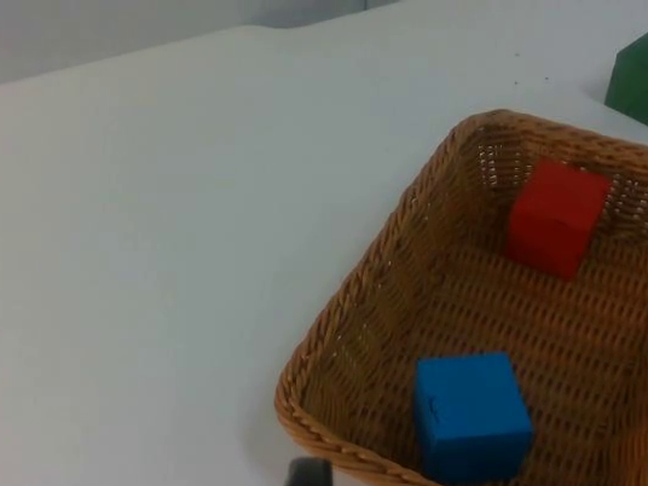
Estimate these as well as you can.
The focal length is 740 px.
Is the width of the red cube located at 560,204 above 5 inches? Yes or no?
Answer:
no
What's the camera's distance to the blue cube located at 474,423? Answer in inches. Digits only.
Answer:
14.8
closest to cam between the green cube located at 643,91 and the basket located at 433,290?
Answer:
basket
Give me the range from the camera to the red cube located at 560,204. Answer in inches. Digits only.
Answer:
18.4
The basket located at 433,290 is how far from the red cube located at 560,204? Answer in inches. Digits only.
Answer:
3.8
